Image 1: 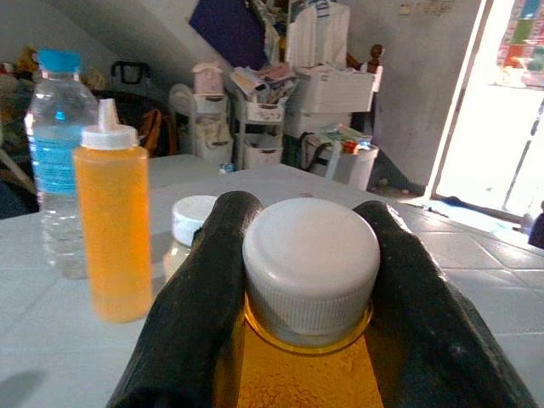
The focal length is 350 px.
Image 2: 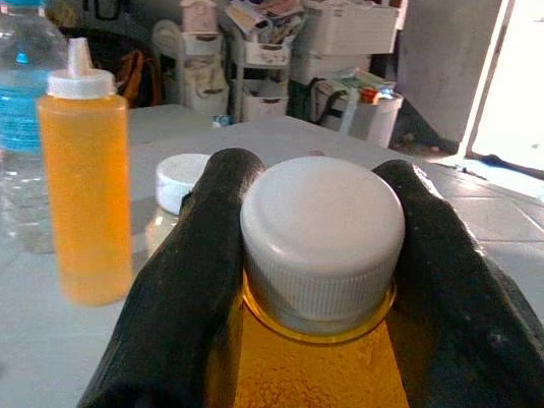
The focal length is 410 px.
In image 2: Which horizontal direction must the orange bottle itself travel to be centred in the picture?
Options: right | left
right
